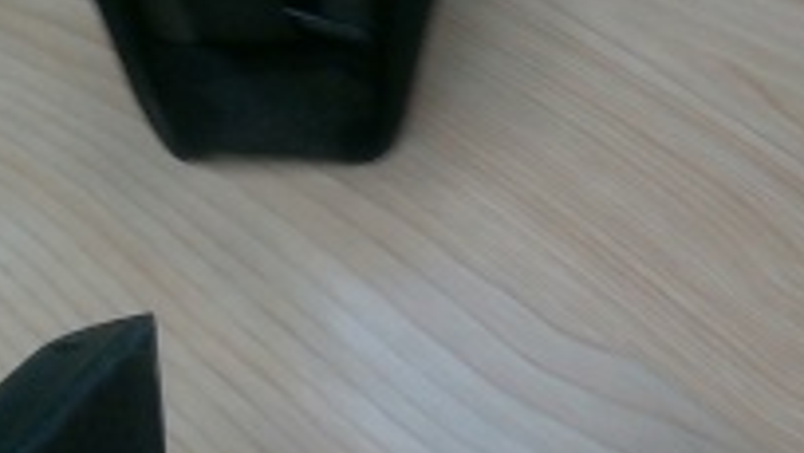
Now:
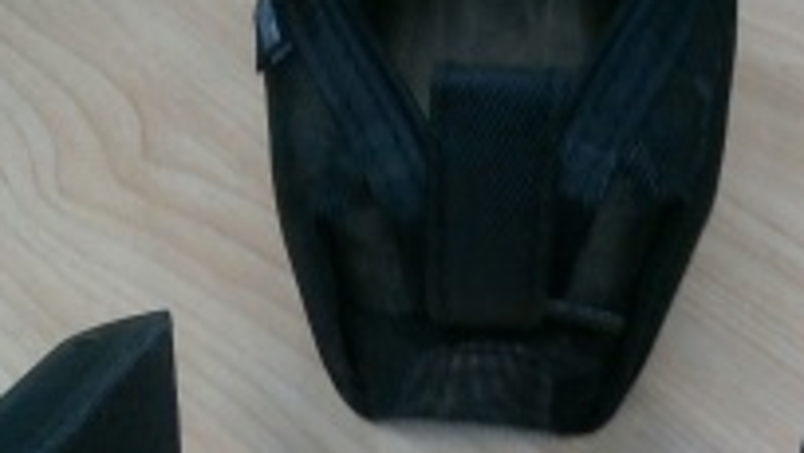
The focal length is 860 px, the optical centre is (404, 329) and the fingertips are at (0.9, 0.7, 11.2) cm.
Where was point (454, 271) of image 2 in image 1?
out of view
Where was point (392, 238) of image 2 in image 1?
out of view
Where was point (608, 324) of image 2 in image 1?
[360, 39]
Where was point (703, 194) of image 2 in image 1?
out of view
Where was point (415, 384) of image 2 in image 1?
[214, 118]
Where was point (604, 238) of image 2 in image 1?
out of view
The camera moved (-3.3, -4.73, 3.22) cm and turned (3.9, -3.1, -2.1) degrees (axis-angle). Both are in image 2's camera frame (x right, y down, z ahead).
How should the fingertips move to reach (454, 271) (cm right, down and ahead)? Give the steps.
In image 1: out of view, so can't triangulate
Depth ≈ 13.4 cm
Right of the camera = (x - centre x) × depth / focal length = (454 - 404) × 13.4 / 860 = 0.8 cm
Down from the camera = (y - centre y) × depth / focal length = (271 - 329) × 13.4 / 860 = -0.9 cm
Offset = (right, down, depth) - fingertips = (0.8, -0.9, 13.4) - (0.9, 0.7, 11.2) = (-0.1, -1.6, 2.2) cm
Is that point where the fingertips would close? no
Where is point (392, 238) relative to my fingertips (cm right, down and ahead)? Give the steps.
In image 1: out of view, so can't triangulate
Depth ≈ 14.1 cm
Right of the camera = (x - centre x) × depth / focal length = (392 - 404) × 14.1 / 860 = -0.2 cm
Down from the camera = (y - centre y) × depth / focal length = (238 - 329) × 14.1 / 860 = -1.5 cm
Offset = (right, down, depth) - fingertips = (-0.2, -1.5, 14.1) - (0.9, 0.7, 11.2) = (-1.1, -2.2, 2.9) cm
Is that point where the fingertips would close? no
